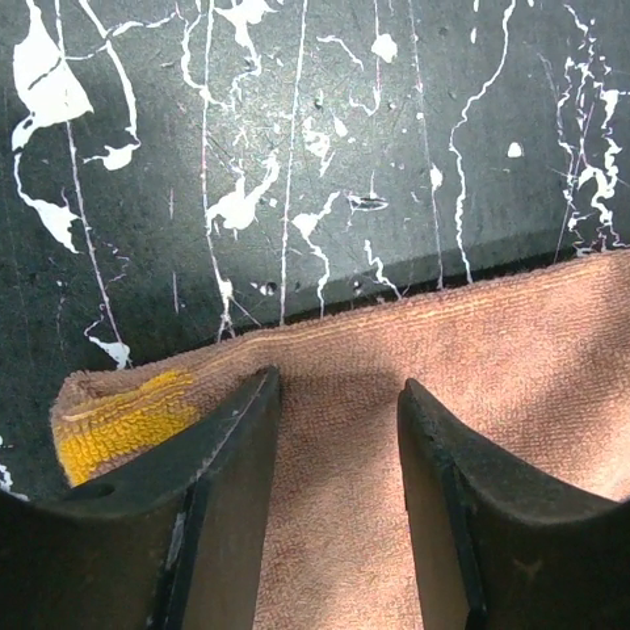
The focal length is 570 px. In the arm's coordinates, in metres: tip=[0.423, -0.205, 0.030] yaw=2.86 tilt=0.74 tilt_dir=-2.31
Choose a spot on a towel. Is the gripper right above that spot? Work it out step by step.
Towel: at (587, 355)
Where the gripper would land: (335, 392)
Error right in the picture ≈ 0.073 m
Error up in the picture ≈ 0.006 m
Picture right, in the arm's axes = (cos(yaw), sin(yaw)) = (cos(2.86), sin(2.86)) = (-0.961, 0.278)
Picture up, in the arm's axes = (-sin(yaw), cos(yaw)) = (-0.278, -0.961)
Move = error right × picture right + error up × picture up = 0.073 × (-0.961, 0.278) + 0.006 × (-0.278, -0.961) = (-0.072, 0.015) m
Target = tip + move = (0.423, -0.205) + (-0.072, 0.015) = (0.351, -0.190) m
Distance to move = √((-0.072)² + 0.015²) = 0.074 m
Lined up (within 0.02 m)? 0.074 ≥ 0.02, so no
